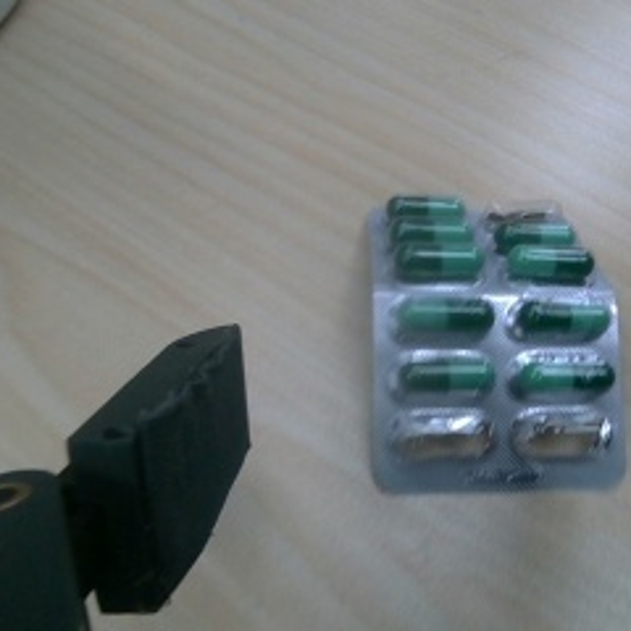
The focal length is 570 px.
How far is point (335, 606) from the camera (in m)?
0.116
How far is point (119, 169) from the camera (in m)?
0.163
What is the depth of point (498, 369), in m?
0.129
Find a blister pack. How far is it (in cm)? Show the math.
Location: (492, 348)
Opposite edges: (374, 344), (619, 344)
Size in pixels = 619 − 374 = 245 px
Physical size ≈ 5.8 cm
Depth = focal length × physical size ÷ size in pixels = 570 × 5.8 ÷ 245 = 13.5 cm
